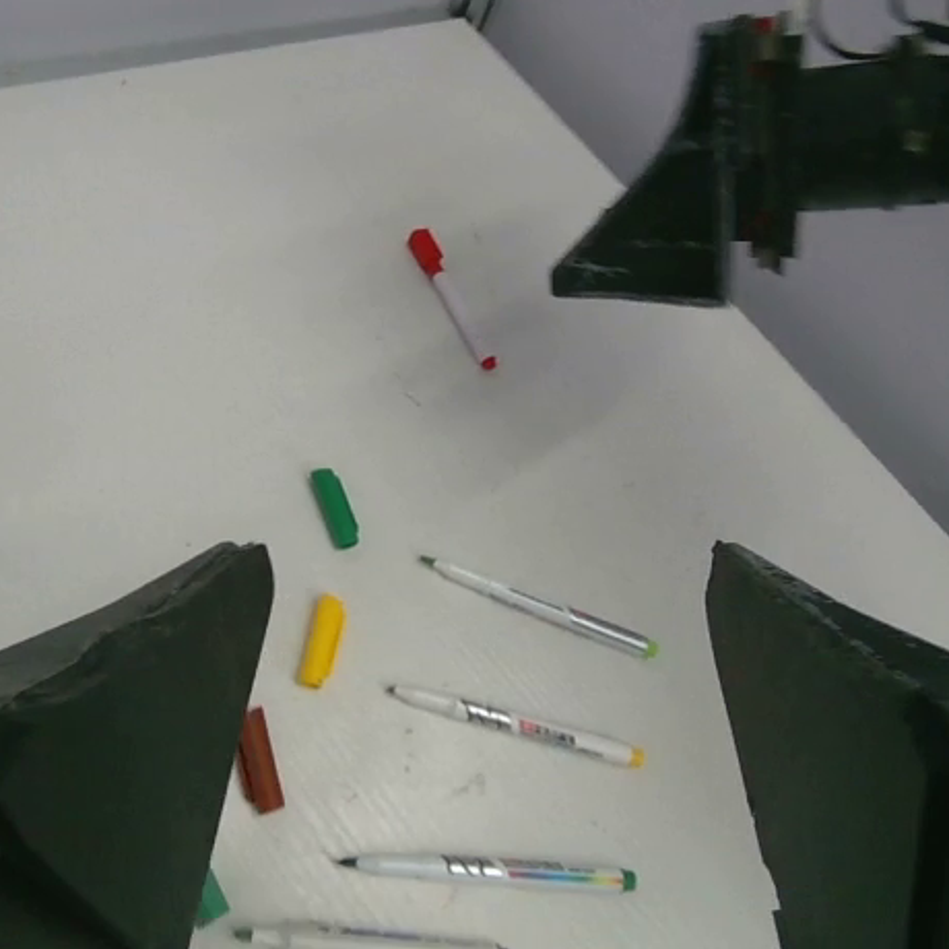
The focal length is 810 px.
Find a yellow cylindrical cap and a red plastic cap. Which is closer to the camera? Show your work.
Yellow cylindrical cap: at (329, 611), depth ≈ 37.1 cm
Red plastic cap: at (426, 248), depth ≈ 51.0 cm
Comparison: 37.1 < 51.0
Answer: yellow cylindrical cap
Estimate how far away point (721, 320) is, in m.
0.603
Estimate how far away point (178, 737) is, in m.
0.111
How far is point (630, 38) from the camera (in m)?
0.627
